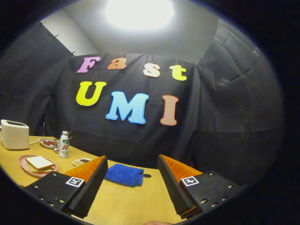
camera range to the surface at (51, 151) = 388 mm.
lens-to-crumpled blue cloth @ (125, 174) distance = 385 mm.
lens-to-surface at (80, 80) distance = 929 mm.
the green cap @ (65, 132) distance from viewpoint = 450 mm.
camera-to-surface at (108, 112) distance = 857 mm.
